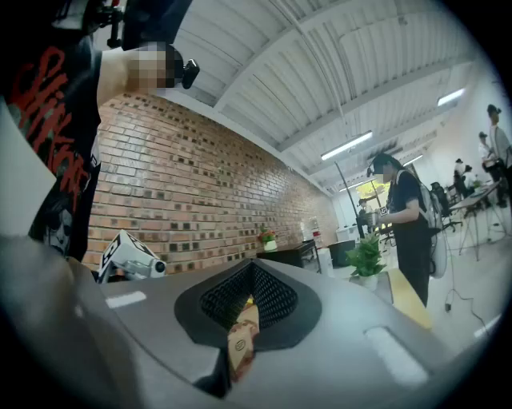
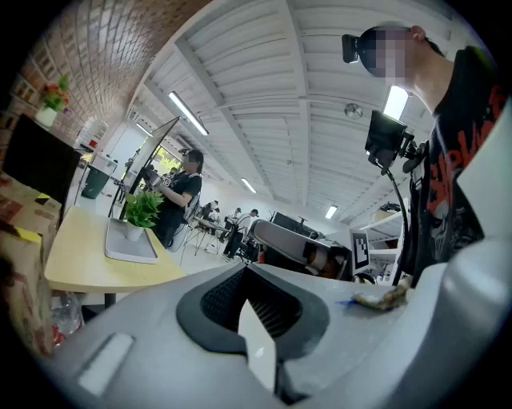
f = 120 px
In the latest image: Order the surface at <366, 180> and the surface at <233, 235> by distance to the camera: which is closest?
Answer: Should be the surface at <366, 180>.
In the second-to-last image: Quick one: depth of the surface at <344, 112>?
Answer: 1.51 m, roughly.
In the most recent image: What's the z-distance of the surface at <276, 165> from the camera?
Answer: About 3.32 m from the camera.
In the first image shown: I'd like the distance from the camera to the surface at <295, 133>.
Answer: The camera is 2.17 m from the surface at <295, 133>.
